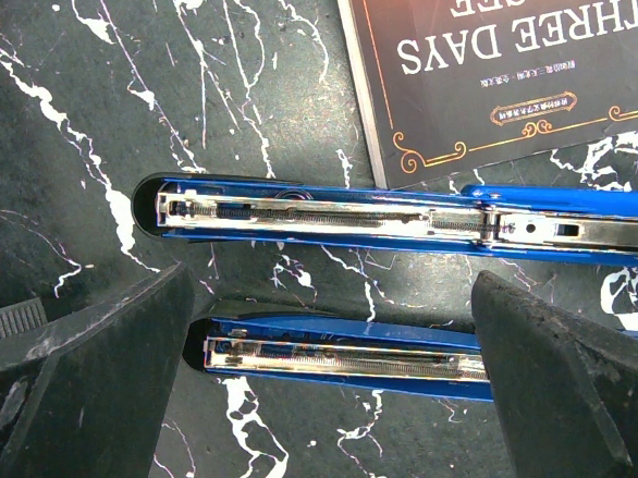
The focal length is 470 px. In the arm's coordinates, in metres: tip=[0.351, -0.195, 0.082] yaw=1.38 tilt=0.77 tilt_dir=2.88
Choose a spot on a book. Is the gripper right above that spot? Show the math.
Book: at (516, 56)
Where the gripper would land: (321, 244)
Offset right in the picture ≈ 0.081 m
Offset up in the picture ≈ 0.081 m
Picture right, in the arm's axes = (cos(yaw), sin(yaw)) = (cos(1.38), sin(1.38)) = (0.190, 0.982)
Picture up, in the arm's axes = (-sin(yaw), cos(yaw)) = (-0.982, 0.190)
Move = offset right · picture right + offset up · picture up = 0.081 · (0.190, 0.982) + 0.081 · (-0.982, 0.190) = (-0.064, 0.095) m
Goal = tip + move = (0.351, -0.195) + (-0.064, 0.095) = (0.287, -0.100) m
Length of the move = √((-0.064)² + 0.095²) = 0.115 m
Lined up (within 0.02 m)? 0.115 ≥ 0.02, so no
